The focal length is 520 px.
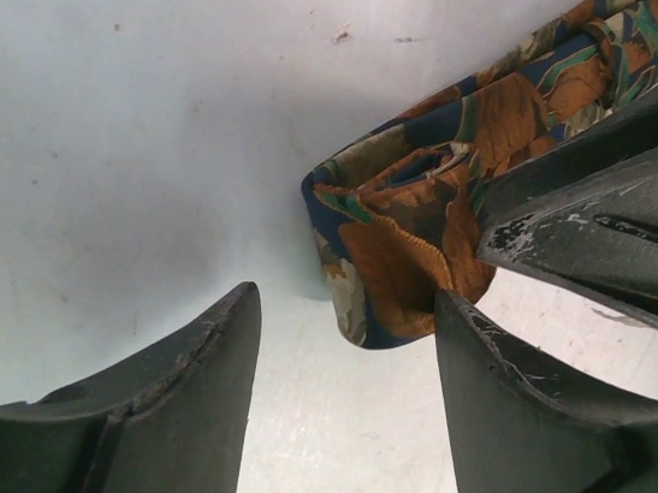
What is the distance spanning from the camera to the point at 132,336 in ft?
0.477

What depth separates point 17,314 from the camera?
0.129 metres

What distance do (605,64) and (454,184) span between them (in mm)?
161

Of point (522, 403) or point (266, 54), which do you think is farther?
point (266, 54)

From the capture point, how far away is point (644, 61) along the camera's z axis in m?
0.276

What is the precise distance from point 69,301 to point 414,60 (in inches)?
5.75

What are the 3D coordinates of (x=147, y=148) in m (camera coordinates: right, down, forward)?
(-0.050, -0.027, 0.144)

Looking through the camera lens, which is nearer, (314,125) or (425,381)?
(314,125)

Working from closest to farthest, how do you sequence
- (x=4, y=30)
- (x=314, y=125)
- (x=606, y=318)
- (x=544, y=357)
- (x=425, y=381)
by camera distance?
(x=544, y=357)
(x=4, y=30)
(x=314, y=125)
(x=425, y=381)
(x=606, y=318)

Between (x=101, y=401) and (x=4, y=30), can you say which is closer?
(x=101, y=401)

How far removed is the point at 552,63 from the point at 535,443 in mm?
211

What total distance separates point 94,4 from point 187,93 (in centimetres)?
3.1

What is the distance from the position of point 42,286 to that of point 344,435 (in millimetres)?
115

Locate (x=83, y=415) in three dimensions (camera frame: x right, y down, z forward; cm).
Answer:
(-2.7, 1.9, 5.9)

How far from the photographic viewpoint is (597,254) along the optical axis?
0.486 feet

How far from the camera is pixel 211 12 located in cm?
15.1

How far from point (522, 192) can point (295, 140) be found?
0.260 feet

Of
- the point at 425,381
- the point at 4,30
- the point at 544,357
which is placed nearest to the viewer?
the point at 544,357

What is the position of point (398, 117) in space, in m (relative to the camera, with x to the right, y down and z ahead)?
(0.026, -0.048, 0.190)

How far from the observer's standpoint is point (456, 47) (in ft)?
0.693

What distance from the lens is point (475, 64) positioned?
219mm

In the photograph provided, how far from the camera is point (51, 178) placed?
131mm

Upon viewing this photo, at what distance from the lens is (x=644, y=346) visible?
33.7cm
